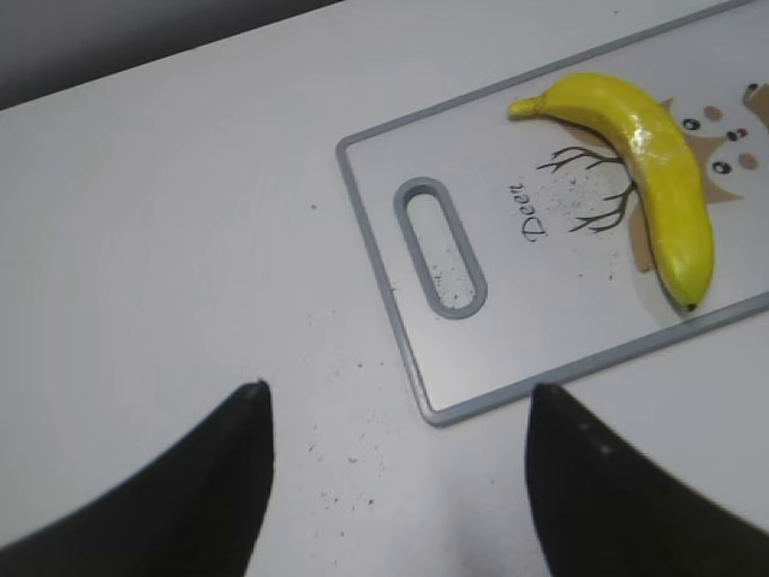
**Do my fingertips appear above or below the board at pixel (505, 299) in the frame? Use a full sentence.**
The fingertips appear below the board at pixel (505, 299) in the frame.

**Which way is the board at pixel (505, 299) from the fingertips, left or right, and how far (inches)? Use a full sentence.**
To line the gripper up with the board at pixel (505, 299), it needs to move 2.8 in to the right.

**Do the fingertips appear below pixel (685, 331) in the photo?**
Yes.

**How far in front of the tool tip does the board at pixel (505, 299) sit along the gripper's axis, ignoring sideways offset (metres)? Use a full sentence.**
The approach depth from the fingertips to the board at pixel (505, 299) is about 0.247 m.

